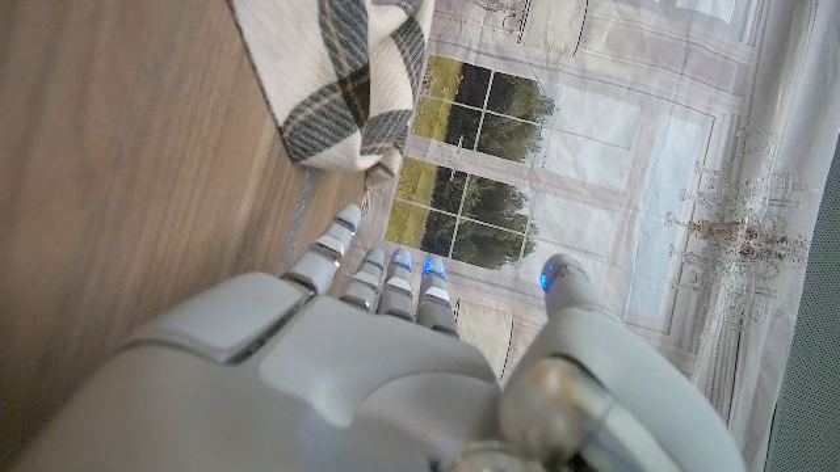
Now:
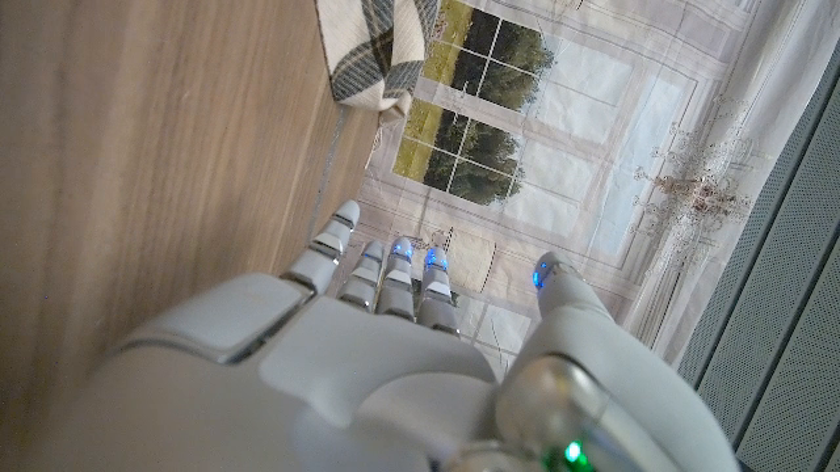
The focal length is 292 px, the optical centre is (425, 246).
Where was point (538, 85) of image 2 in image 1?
[541, 134]
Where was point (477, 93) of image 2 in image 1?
[474, 147]
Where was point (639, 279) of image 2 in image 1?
[693, 345]
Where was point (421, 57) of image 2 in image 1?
[410, 105]
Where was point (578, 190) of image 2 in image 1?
[602, 244]
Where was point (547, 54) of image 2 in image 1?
[547, 101]
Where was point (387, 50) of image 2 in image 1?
[363, 94]
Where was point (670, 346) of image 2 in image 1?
[749, 429]
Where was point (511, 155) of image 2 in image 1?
[519, 210]
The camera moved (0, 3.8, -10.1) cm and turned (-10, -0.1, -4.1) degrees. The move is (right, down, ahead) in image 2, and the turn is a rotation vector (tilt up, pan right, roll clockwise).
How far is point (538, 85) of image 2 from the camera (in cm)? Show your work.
In image 1: (541, 134)
Lens distortion: small, but non-square pixels can throw off triangulation
Estimated depth ≈ 61.0 cm
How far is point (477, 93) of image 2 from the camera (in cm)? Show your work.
In image 1: (474, 147)
Lens distortion: small, but non-square pixels can throw off triangulation
Estimated depth ≈ 61.5 cm
